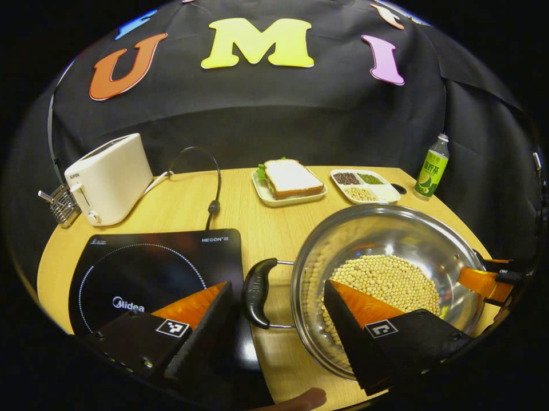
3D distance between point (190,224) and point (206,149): 13.1 inches
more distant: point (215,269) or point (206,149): Point (206,149)
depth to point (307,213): 12.7 inches
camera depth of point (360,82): 16.3 inches
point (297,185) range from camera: 13.5 inches
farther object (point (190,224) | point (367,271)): Point (190,224)
